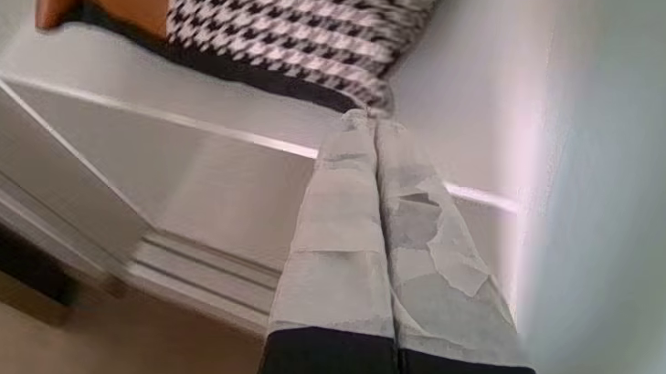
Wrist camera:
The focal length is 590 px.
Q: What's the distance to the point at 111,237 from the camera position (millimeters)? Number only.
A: 1039
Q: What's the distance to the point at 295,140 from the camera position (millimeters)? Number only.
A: 557
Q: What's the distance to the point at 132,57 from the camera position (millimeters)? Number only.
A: 668
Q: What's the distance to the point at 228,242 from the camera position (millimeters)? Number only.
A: 1075
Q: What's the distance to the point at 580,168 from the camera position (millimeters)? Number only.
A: 483
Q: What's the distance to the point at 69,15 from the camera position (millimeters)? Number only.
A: 607
